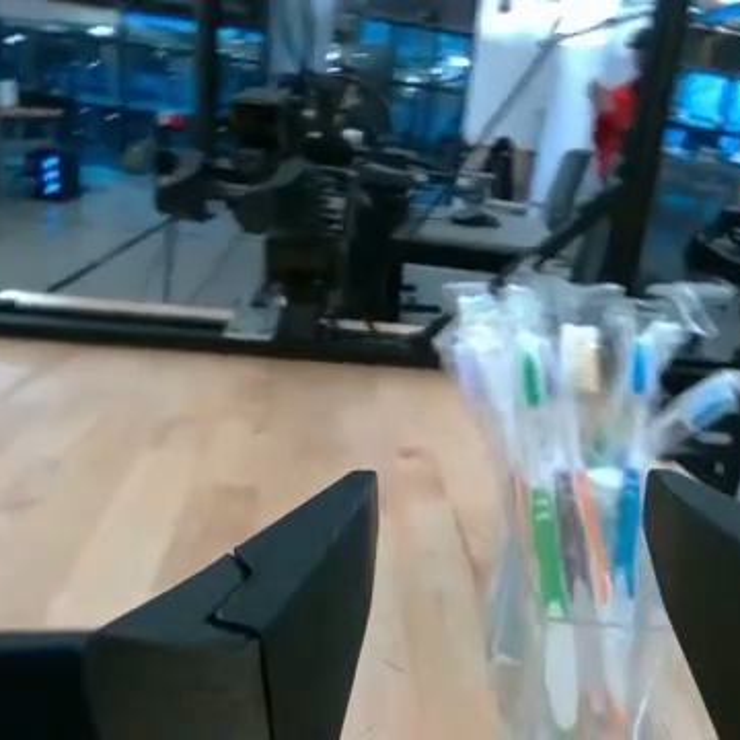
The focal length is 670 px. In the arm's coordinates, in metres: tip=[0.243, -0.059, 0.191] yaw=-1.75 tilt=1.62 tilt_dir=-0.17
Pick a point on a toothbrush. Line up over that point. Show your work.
Toothbrush: pixel (545, 531)
Spot straight below the gripper: below the image
Gap right in the image ≈ 0.045 m
Gap up in the image ≈ 0.161 m
Image right, in the arm's axes = (cos(yaw), sin(yaw)) = (cos(-1.75), sin(-1.75)) = (-0.178, -0.984)
Image up, in the arm's axes = (-sin(yaw), cos(yaw)) = (0.984, -0.178)
Move = gap right · image right + gap up · image up = 0.045 · (-0.178, -0.984) + 0.161 · (0.984, -0.178) = (0.150, -0.073) m
New position = tip + move = (0.243, -0.059) + (0.150, -0.073) = (0.393, -0.132) m
Length of the move = √(0.150² + (-0.073)²) = 0.167 m
Lined up to begin with (within 0.02 m)? 0.167 ≥ 0.02, so no
